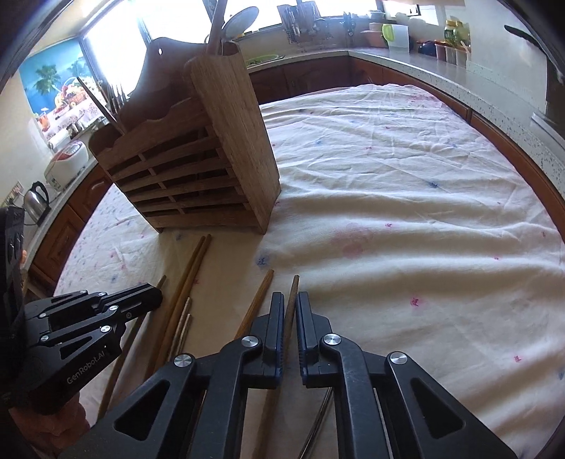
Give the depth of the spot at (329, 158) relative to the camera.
About 0.216m
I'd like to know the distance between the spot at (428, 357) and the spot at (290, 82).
About 1.243m
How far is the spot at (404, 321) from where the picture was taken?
About 0.106m
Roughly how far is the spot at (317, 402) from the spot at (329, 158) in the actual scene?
About 0.216m
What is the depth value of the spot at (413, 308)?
About 0.109m
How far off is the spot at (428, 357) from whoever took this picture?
About 0.089m
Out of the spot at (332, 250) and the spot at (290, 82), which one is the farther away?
The spot at (290, 82)
